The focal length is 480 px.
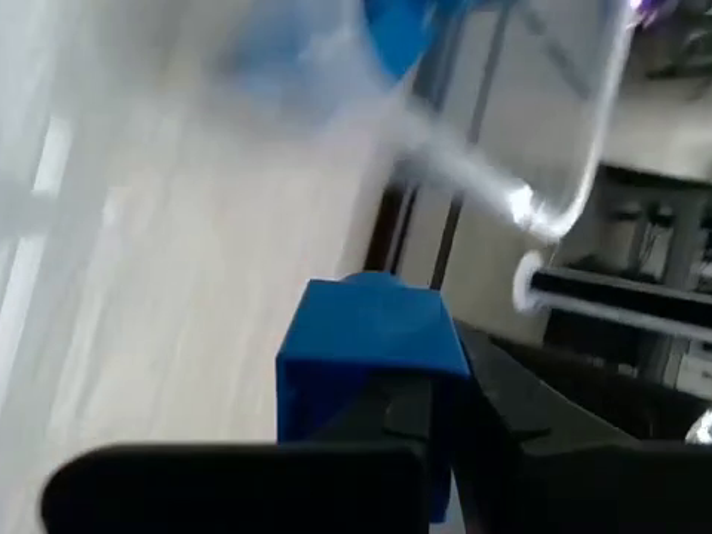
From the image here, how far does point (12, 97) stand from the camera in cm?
20.2

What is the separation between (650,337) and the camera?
7.042ft

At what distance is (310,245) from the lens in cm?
31.9

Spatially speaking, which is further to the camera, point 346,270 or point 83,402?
point 346,270

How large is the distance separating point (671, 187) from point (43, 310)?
3.028 m

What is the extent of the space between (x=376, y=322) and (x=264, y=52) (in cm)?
23.0

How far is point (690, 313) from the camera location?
189.5cm

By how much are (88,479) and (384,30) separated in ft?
0.971

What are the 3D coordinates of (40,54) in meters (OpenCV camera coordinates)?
(-0.131, -0.089, 0.205)

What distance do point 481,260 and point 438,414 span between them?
79.47 inches

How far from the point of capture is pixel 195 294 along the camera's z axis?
0.271 metres

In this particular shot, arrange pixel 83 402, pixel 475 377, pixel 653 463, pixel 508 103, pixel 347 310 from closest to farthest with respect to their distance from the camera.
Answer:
pixel 653 463
pixel 475 377
pixel 347 310
pixel 83 402
pixel 508 103

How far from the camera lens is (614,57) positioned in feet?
0.868

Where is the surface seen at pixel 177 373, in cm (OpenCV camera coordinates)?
(-9.9, 5.9, 27.2)

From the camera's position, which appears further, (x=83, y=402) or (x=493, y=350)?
(x=83, y=402)

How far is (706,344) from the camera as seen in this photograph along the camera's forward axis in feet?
6.236

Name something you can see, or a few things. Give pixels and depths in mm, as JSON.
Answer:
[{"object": "blue block", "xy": [370, 356], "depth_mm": 79}]

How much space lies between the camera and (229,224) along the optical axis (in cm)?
27.7
